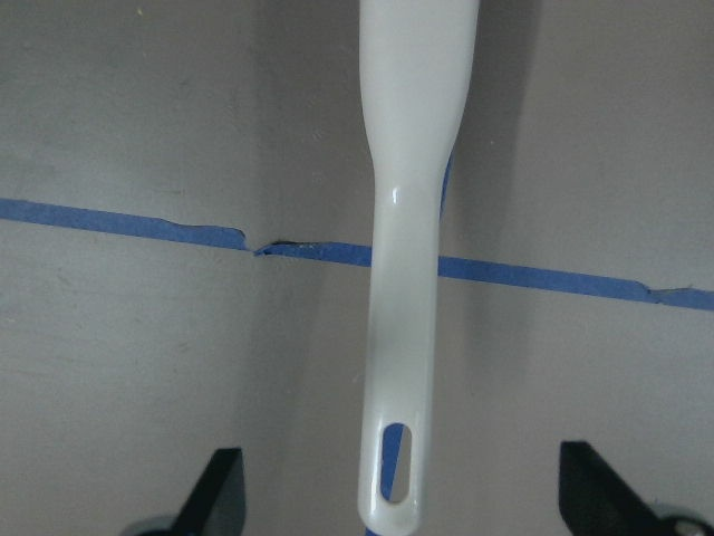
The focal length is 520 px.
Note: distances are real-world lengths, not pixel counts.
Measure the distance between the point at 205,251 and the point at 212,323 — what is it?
0.04 meters

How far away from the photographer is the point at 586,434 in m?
0.27

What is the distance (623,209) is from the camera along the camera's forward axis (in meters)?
0.23

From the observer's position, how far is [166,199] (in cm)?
23.5

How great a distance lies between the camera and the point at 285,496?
0.28m

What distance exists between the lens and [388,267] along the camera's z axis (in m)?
0.17

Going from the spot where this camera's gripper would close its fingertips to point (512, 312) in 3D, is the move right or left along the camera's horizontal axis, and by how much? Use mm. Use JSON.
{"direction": "right", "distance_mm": 62}

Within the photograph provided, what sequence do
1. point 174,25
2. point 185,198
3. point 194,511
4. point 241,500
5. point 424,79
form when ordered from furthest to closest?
point 185,198 > point 174,25 > point 424,79 > point 241,500 > point 194,511

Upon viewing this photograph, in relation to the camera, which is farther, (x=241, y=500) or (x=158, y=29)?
(x=158, y=29)

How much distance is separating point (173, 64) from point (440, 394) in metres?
0.20

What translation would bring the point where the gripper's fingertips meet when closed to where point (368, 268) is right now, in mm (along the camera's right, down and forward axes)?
(-7, -58, 82)

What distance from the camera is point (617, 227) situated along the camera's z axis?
23.5 cm

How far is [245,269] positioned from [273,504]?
0.14 meters

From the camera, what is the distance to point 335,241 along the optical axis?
9.43 inches

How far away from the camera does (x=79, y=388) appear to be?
0.870 feet

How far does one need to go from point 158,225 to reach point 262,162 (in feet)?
0.19

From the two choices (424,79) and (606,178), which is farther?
(606,178)

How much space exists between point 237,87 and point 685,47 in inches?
7.38

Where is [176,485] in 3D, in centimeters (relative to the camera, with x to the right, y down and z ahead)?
(-9.9, 11.7, 28.1)

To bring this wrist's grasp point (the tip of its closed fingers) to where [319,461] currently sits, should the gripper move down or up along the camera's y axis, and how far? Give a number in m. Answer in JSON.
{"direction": "down", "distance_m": 0.044}

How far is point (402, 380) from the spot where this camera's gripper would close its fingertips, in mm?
25

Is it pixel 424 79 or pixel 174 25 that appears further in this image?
pixel 174 25

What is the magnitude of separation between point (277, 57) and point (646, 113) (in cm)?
15.8

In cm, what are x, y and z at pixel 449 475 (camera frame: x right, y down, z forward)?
(4.8, 10.9, 27.6)

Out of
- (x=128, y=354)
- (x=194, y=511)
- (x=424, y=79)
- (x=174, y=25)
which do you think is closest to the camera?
(x=194, y=511)

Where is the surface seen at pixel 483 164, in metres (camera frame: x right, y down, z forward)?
(0.055, -0.046, 0.228)

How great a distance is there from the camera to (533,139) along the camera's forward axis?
224mm
